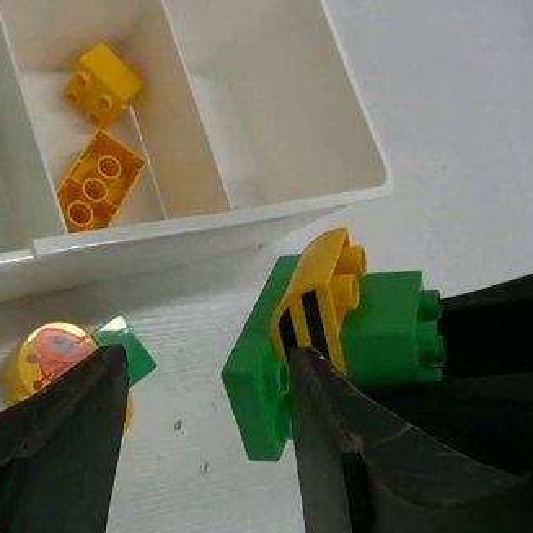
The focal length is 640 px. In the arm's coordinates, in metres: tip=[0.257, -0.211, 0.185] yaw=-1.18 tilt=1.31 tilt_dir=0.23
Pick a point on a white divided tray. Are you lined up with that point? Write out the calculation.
White divided tray: pixel (246, 123)
Going straight down, the gripper lands at: (35, 453)
Offset right in the picture ≈ 0.109 m
Offset up in the picture ≈ 0.214 m
Picture right, in the arm's axes = (cos(yaw), sin(yaw)) = (cos(-1.18), sin(-1.18)) = (0.381, -0.925)
Picture up, in the arm's axes = (-sin(yaw), cos(yaw)) = (0.925, 0.381)
Move = offset right × picture right + offset up × picture up = 0.109 × (0.381, -0.925) + 0.214 × (0.925, 0.381) = (0.239, -0.019) m
Target = tip + move = (0.257, -0.211) + (0.239, -0.019) = (0.496, -0.230) m
Distance to move = √(0.239² + (-0.019)²) = 0.240 m
Lined up (within 0.02 m)? 0.240 ≥ 0.02, so no
